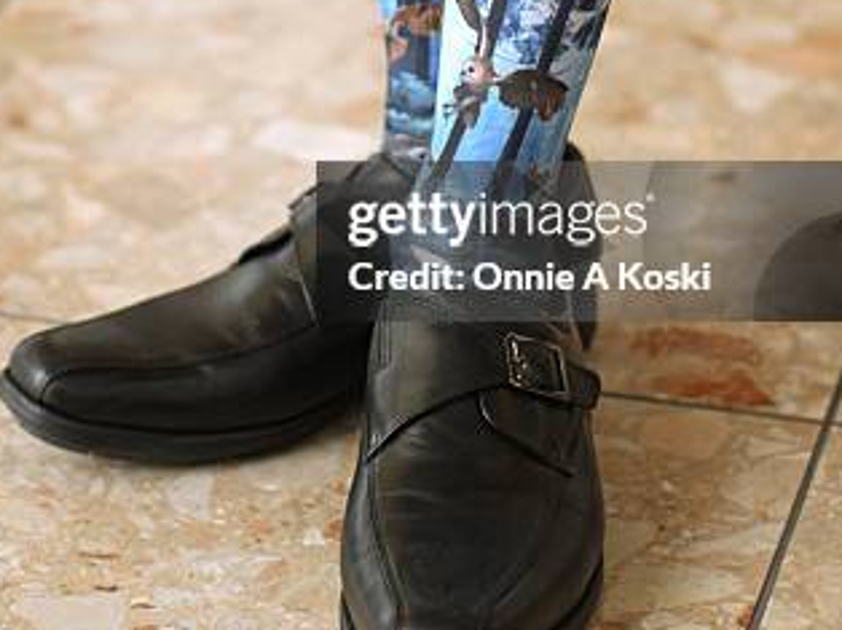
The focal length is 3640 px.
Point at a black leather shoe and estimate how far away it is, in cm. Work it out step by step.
Position in the image: (207, 352)
Edge pixels: (30, 432), (411, 180)
Size in pixels = sqrt((411 - 30)**2 + (432 - 180)**2) = 457 px
Real size ~ 20.1 cm
Depth = focal length * real size / size in pixels = 3640 * 20.1 / 457 = 160.1 cm
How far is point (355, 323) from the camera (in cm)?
161.9
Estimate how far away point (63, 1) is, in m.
2.042
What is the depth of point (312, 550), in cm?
154.5
